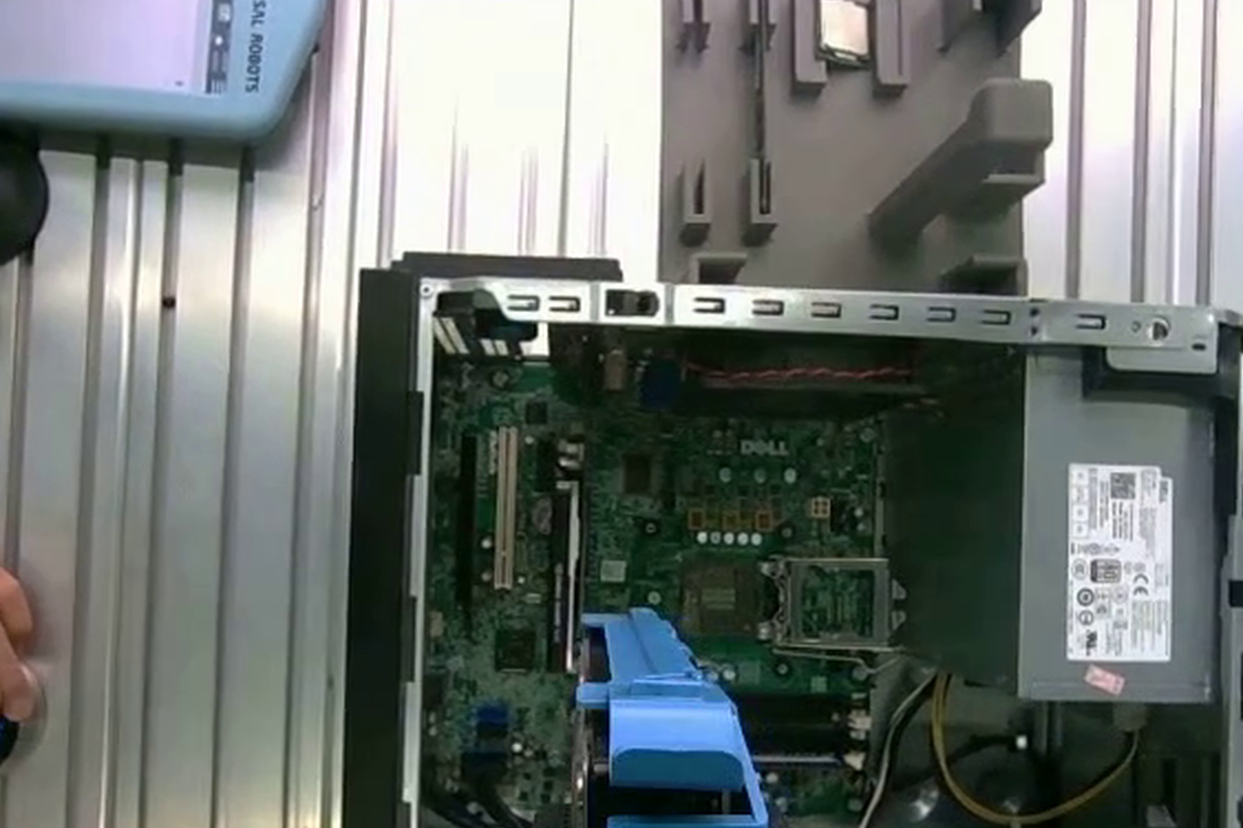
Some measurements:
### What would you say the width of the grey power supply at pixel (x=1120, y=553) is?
6 inches

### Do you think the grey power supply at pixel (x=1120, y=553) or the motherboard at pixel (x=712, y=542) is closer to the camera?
The grey power supply

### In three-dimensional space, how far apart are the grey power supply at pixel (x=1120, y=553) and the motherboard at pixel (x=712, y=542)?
8 inches

